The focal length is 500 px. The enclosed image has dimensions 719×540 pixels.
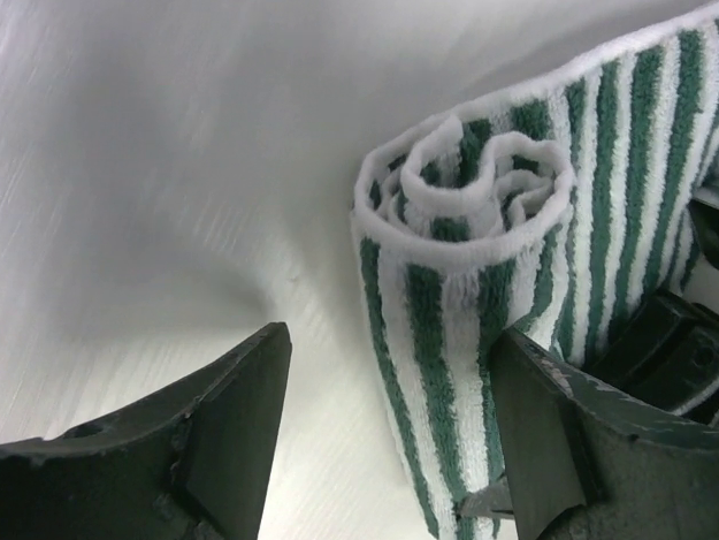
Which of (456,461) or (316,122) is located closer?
(316,122)

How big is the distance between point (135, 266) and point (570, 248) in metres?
0.14

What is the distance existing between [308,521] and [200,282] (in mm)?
134

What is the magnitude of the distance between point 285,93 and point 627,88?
11.1 cm

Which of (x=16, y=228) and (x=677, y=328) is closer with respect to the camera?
(x=16, y=228)

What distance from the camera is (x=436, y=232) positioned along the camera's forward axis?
0.13 meters

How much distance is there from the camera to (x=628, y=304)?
0.21m

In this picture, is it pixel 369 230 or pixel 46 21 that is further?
pixel 369 230

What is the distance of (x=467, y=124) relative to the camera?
138 mm

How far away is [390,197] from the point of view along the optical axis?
0.431ft

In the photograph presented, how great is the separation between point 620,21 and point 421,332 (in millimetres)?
124

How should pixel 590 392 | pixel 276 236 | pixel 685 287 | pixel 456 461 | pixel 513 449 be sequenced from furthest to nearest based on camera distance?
pixel 685 287
pixel 456 461
pixel 276 236
pixel 513 449
pixel 590 392

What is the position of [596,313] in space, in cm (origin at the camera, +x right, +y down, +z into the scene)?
(10.0, 1.9, 20.3)

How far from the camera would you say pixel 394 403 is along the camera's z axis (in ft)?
0.54

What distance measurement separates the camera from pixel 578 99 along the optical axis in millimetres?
149

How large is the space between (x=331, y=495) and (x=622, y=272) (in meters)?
0.16

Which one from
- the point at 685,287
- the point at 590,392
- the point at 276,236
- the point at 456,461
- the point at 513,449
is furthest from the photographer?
the point at 685,287

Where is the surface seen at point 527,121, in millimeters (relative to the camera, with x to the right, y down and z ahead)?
(50, -44, 144)

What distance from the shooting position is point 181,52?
0.11m

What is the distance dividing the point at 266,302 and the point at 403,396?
5.3cm

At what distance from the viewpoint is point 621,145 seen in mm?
165

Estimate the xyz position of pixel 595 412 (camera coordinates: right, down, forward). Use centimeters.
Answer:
(3.8, 2.3, 7.8)

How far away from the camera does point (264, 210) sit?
0.445 ft
